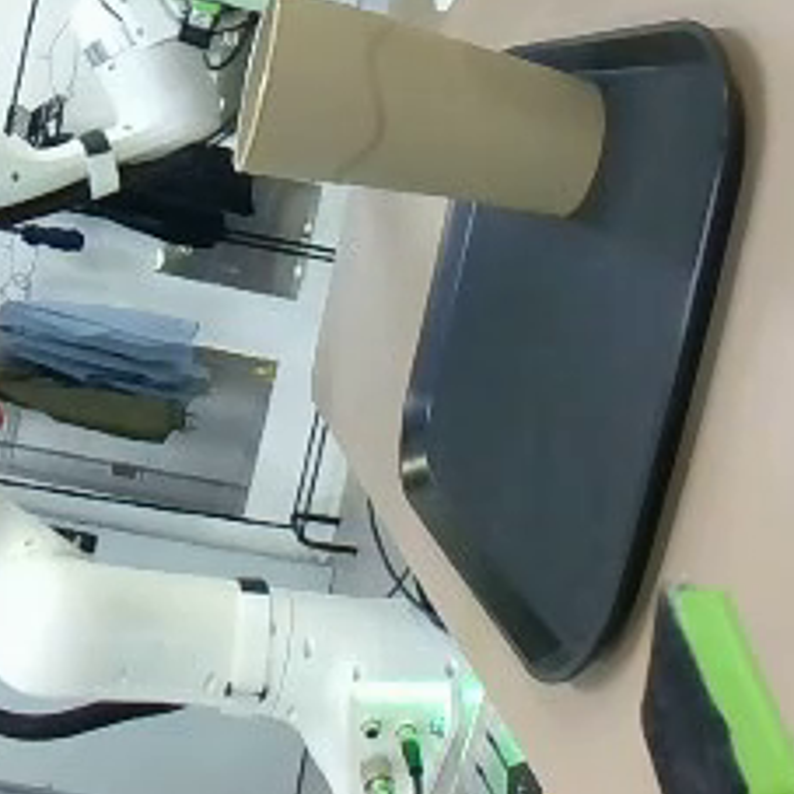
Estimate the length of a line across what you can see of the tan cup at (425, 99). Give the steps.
Actual size ≈ 6.9 cm
Edges: (413, 189), (435, 34)
Size in the image = √((435 - 413)² + (189 - 34)²) = 157 px
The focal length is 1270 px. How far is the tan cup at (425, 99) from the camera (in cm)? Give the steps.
Depth = focal length · actual size / size in the image = 1270 · 6.9 / 157 = 55.8 cm
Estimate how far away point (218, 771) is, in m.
4.435
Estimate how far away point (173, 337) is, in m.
4.107
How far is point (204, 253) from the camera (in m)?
4.322
